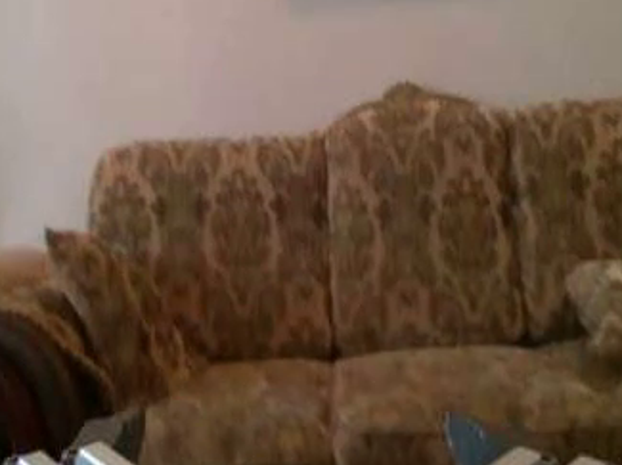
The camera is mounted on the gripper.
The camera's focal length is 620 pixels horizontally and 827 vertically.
How far is pixel (286, 46) from me, looking through this camera?
Answer:
Close to 214 cm.
How far is pixel (397, 316) from me, looking through this camera?
Answer:
Close to 178 cm.
How far is pixel (268, 450) from me, looking through this camera?
Answer:
Close to 122 cm.
How far is pixel (188, 90) from me, looking through this camera?
Answer:
Close to 215 cm.
How far is pixel (349, 129) from me, looking through this camera?
Answer:
Close to 190 cm.
How far is pixel (441, 106) from me, looking through this camera?
Answer:
Close to 189 cm.
What distance separates pixel (502, 295) from the camera?
Answer:
The depth is 179 cm.
Say how far pixel (441, 106) is from pixel (349, 129).
Answer:
I get 28 cm.
